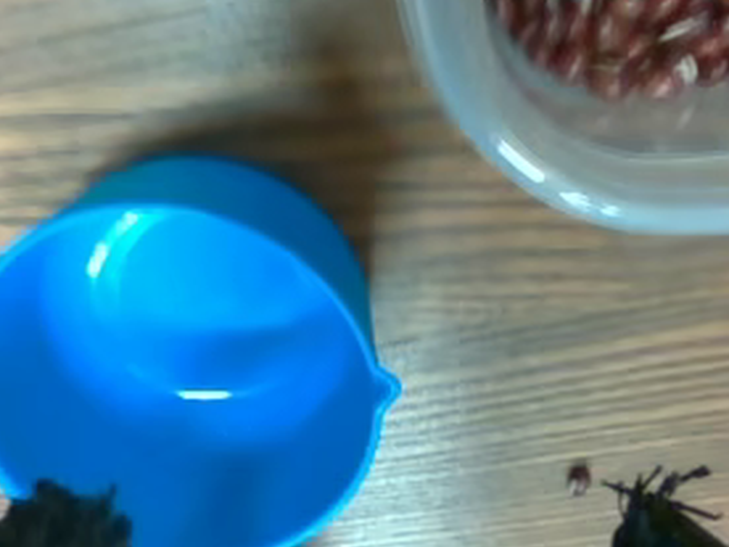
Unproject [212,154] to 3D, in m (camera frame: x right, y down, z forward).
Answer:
(-0.036, -0.028, 0.202)

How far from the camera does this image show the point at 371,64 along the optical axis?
192 mm

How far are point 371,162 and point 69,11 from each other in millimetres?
76

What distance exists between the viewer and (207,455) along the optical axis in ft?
0.702

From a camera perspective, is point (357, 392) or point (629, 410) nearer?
point (357, 392)

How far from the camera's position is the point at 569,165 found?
0.126 metres

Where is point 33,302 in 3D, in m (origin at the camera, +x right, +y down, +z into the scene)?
(-0.074, 0.006, 0.192)

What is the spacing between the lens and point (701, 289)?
216 mm

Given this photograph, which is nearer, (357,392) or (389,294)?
(357,392)

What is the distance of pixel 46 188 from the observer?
8.14 inches

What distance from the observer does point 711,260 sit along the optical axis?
213 mm

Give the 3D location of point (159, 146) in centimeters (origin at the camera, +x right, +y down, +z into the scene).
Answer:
(-4.8, -3.0, 20.2)

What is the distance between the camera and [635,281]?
8.46 inches

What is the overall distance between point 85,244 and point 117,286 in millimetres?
14

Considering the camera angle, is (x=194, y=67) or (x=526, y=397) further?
(x=526, y=397)

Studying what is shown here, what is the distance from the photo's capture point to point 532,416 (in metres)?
0.233

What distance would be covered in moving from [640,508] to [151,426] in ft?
0.491

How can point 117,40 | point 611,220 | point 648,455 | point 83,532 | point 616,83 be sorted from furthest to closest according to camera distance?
1. point 648,455
2. point 117,40
3. point 616,83
4. point 611,220
5. point 83,532

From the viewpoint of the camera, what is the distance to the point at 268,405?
0.712 ft

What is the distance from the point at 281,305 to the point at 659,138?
0.332 feet

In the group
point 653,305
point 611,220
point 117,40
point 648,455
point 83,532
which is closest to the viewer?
point 83,532

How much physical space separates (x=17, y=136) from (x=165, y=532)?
9.8 centimetres

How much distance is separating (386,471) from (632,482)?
0.069 meters
